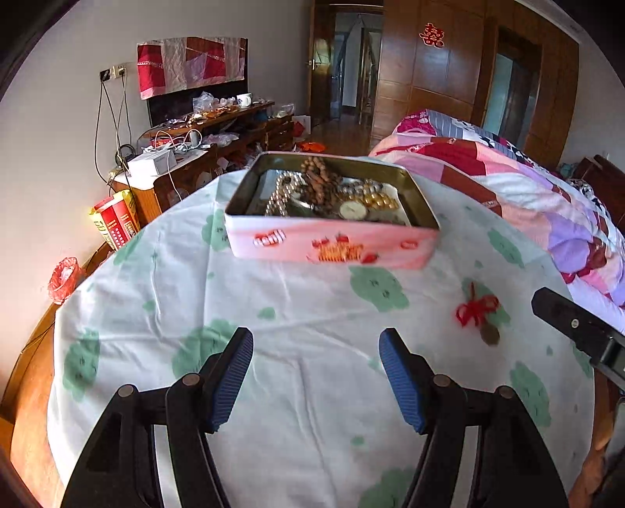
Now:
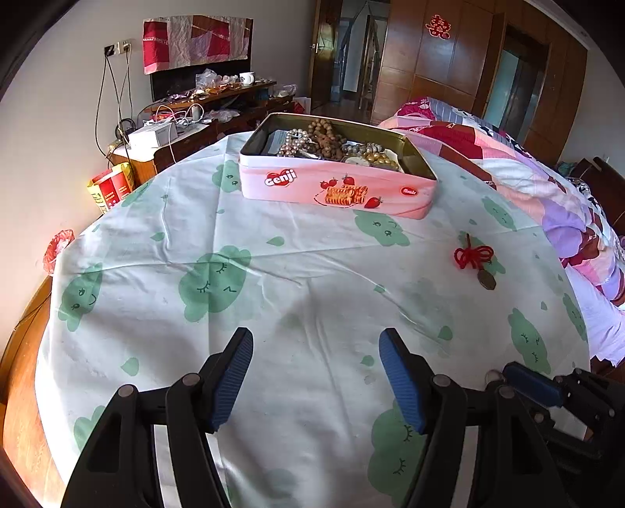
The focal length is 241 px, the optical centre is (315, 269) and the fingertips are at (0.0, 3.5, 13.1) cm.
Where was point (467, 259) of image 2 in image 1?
[469, 314]
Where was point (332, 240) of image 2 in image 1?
[325, 309]
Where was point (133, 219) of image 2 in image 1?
[125, 281]
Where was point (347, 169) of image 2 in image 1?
[339, 226]
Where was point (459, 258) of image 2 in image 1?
[461, 315]
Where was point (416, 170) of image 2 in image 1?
[417, 207]
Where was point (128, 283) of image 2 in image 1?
[124, 358]
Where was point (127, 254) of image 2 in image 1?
[121, 324]
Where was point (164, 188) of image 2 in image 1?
[154, 245]
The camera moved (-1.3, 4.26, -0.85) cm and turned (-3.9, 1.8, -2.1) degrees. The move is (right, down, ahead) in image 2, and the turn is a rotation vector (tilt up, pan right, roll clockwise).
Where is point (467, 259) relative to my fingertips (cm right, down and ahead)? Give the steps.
Same point in image 1: (469, 314)
Lens distortion: too large to triangulate
Estimated depth: about 19.6 cm
Right of the camera: about 14.5 cm
Down from the camera: about -1.0 cm
From the fingertips = (right, down, depth) - fingertips = (14.5, -1.0, 19.6) - (0.0, 3.5, 13.1) = (14.5, -4.5, 6.5) cm
Would the fingertips close on that exact spot? no
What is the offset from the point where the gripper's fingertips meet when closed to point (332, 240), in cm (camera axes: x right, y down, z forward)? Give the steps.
Same point in image 1: (325, 309)
Lens distortion: small
Corrected for the turn = (325, 309) rotated by (3.9, -1.8, 2.1) degrees = (316, 292)
Disparity in y = 292 - 240 = 52 px
Pixels from centre = 292 - 269 = 23 px
Depth = (focal length * move down - pixels from centre * move ahead) / disparity = (241 * 4.26 - 23 * (-0.85)) / 52 = (1026.66 - (-19.55)) / 52 = 1046.21 / 52 = 20.1 cm
Right of the camera = (x - centre x) * depth / focal length = (332 - 315) * 20.1 / 241 = 1.4 cm
Down from the camera = (y - centre y) * depth / focal length = (240 - 269) * 20.1 / 241 = -2.4 cm
From the fingertips = (right, down, depth) - fingertips = (1.4, -2.4, 20.1) - (0.0, 3.5, 13.1) = (1.4, -5.9, 7.0) cm
Would the fingertips close on that exact spot? no
